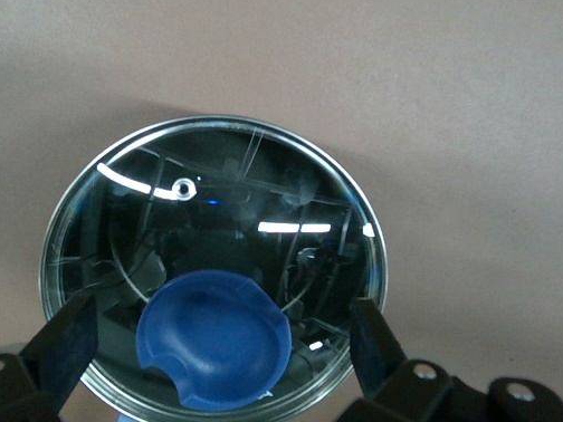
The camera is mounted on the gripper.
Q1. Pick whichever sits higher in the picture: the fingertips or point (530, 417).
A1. the fingertips

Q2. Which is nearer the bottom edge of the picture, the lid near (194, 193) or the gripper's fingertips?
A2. the gripper's fingertips

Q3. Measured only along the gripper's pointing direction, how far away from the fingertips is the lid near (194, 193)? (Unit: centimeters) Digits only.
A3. 7.5

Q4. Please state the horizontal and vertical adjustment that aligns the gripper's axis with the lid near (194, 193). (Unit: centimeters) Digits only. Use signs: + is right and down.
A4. -2.0, -3.7

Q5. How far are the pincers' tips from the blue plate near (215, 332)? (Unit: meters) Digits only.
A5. 0.008

